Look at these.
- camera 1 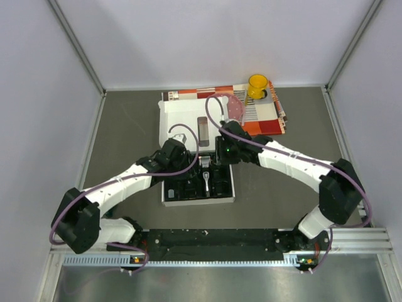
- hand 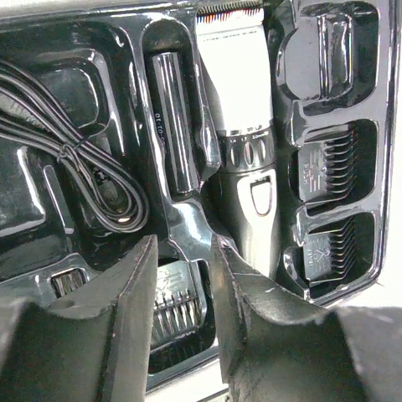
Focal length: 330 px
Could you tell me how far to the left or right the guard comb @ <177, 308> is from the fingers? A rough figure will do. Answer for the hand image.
3 millimetres left

